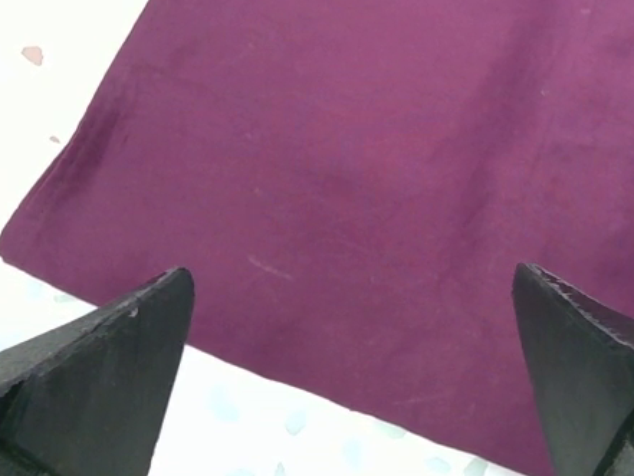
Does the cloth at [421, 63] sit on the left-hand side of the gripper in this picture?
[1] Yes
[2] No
2
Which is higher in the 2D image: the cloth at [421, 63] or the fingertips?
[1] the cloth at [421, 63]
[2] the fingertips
1
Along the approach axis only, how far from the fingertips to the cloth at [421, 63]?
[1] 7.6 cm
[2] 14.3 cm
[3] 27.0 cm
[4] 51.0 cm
2
